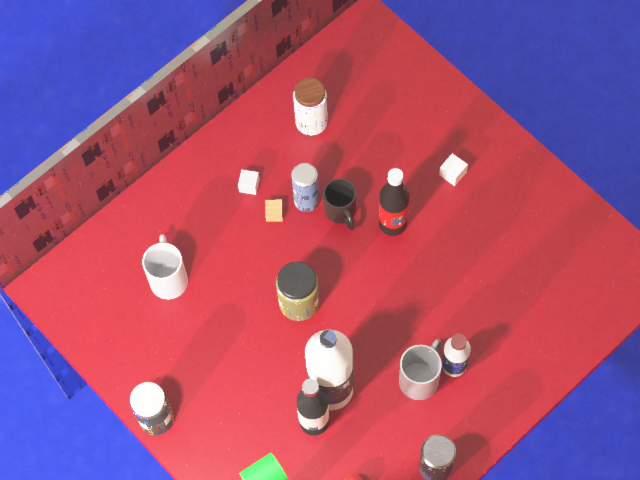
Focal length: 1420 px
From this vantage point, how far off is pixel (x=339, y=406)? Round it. 282 centimetres
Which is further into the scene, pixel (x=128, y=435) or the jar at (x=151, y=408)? pixel (x=128, y=435)
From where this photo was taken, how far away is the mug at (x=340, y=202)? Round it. 300 centimetres
